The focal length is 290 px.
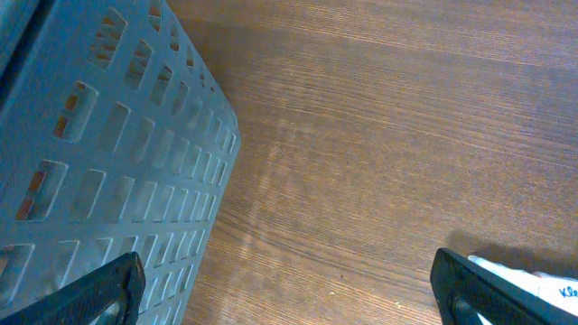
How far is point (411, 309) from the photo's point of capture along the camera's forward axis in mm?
290

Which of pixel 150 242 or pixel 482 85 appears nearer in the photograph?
pixel 150 242

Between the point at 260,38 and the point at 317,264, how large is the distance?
30.1 centimetres

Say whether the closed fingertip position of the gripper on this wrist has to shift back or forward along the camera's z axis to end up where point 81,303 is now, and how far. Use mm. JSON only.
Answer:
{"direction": "back", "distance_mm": 28}

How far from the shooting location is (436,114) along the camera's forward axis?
12.90 inches

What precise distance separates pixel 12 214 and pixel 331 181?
0.27m

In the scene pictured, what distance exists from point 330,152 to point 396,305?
6.89 inches

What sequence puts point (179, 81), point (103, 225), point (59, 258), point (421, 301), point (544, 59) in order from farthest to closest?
1. point (544, 59)
2. point (421, 301)
3. point (179, 81)
4. point (103, 225)
5. point (59, 258)

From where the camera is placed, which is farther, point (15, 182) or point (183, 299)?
point (183, 299)

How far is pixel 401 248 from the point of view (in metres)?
0.30

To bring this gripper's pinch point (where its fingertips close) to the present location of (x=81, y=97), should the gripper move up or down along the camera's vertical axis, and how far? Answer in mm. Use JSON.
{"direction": "up", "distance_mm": 63}

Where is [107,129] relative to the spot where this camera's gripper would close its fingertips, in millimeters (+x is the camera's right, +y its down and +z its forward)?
(-93, -51, 53)

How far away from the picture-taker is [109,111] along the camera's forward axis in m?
0.15

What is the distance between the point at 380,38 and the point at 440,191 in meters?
0.20

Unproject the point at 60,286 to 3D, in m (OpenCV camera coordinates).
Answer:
(-0.114, 0.061, 0.143)

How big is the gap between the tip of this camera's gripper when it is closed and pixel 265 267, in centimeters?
25.1

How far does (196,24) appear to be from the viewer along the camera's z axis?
1.416 ft

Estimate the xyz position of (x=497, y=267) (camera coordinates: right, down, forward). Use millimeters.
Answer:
(197, 99, 276)

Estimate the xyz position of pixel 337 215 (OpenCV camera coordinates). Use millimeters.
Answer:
(52, 58, 326)

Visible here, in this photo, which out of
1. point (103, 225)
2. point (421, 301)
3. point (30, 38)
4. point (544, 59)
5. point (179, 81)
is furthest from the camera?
point (544, 59)

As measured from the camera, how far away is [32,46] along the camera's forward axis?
90mm

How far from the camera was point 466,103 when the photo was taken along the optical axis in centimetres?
32.3

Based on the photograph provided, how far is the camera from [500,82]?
1.052 feet

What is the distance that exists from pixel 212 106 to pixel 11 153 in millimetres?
166

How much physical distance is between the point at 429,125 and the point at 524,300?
11.56 inches

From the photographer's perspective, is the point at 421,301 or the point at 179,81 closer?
the point at 179,81

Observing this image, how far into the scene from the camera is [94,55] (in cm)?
12.9
